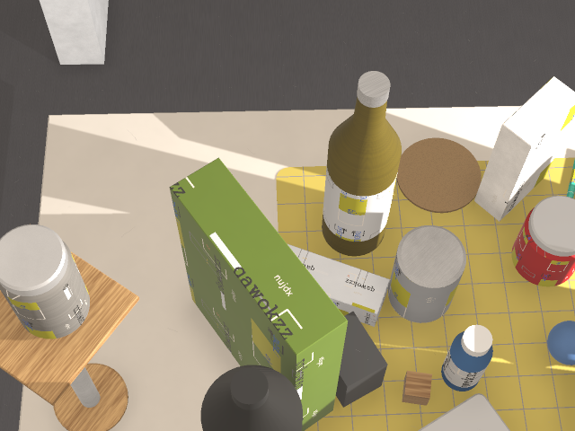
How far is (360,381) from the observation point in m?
1.05

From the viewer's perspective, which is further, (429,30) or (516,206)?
(429,30)

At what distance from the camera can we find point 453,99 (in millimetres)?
2401

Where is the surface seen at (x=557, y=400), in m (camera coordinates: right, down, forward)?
(0.298, 0.204, 1.116)

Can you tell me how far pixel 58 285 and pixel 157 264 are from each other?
401mm

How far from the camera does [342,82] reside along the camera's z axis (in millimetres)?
2421

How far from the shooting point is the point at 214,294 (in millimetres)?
1026

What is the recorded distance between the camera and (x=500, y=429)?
1088mm

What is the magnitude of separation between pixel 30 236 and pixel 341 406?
45.8cm

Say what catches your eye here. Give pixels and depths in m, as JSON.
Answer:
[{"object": "jar", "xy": [42, 282], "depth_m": 0.770}, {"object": "box", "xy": [526, 148], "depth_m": 1.070}]

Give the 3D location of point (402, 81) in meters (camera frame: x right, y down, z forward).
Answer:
(0.277, -0.322, 2.424)

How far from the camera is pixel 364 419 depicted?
1.10 meters

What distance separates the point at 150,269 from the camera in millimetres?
1185

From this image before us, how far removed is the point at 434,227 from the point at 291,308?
0.28 m

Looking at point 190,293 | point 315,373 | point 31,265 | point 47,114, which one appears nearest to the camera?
point 31,265

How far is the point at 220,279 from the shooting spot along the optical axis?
0.96 m

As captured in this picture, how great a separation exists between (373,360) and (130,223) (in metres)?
0.35

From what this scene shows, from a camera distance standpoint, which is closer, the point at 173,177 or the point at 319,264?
the point at 319,264
